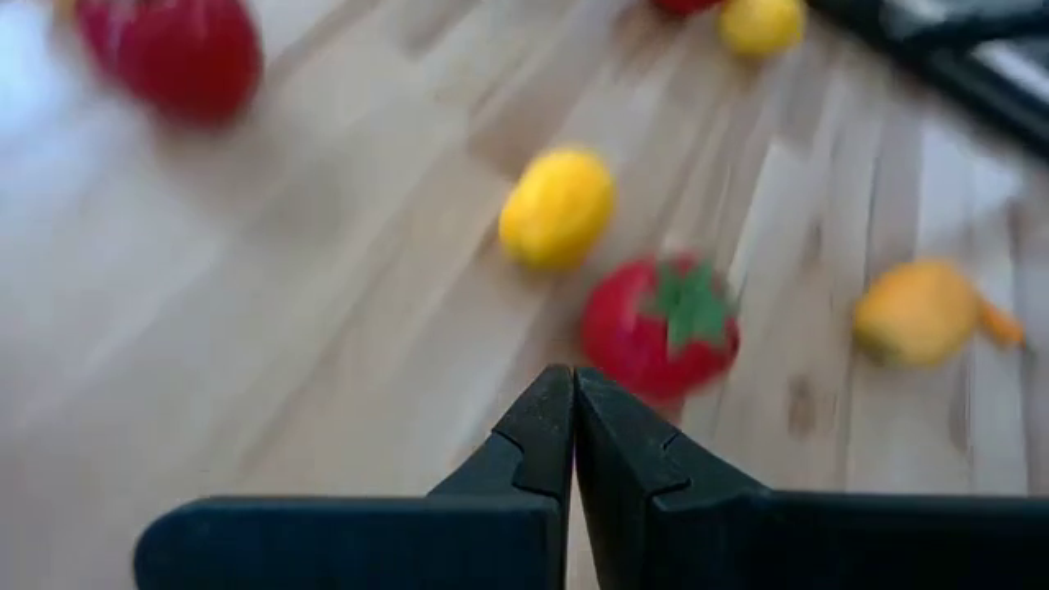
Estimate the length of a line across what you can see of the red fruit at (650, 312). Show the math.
Real size ~ 5.8 cm
Opposite edges: (624, 265), (692, 390)
Size in the image = sqrt((692 - 624)**2 + (390 - 265)**2) = 142 px
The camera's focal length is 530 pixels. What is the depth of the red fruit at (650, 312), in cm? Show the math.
Distance = focal length * real size / size in the image = 530 * 5.8 / 142 = 21.6 cm
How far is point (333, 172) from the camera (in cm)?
26.1
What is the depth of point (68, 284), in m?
0.204
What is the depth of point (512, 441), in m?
0.070
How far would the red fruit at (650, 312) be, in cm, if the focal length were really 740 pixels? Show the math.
Distance = focal length * real size / size in the image = 740 * 5.8 / 142 = 30.2 cm
